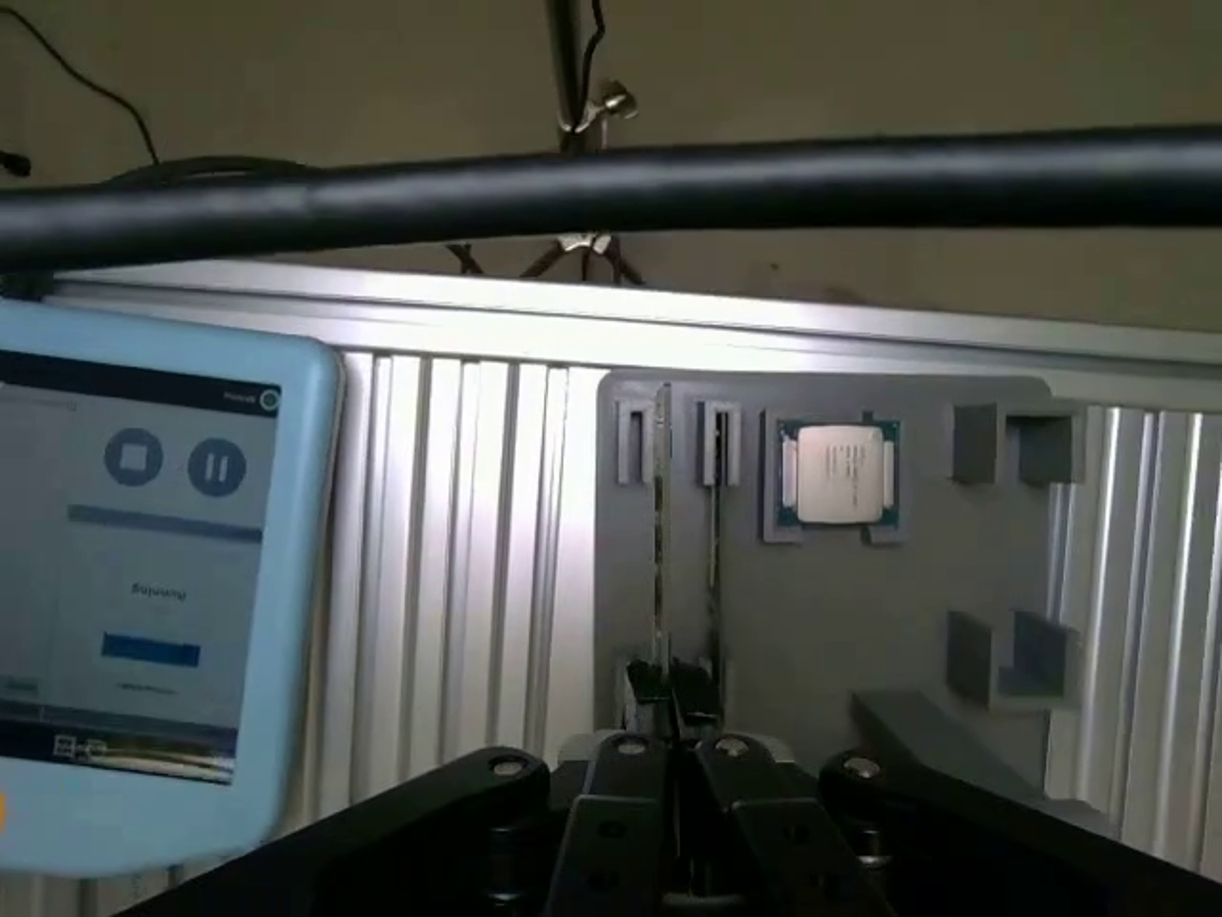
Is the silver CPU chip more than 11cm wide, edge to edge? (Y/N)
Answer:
N
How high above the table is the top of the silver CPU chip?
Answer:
2.2cm
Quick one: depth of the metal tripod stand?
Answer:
51.4cm
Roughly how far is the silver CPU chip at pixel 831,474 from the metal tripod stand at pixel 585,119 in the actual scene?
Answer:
32.6cm
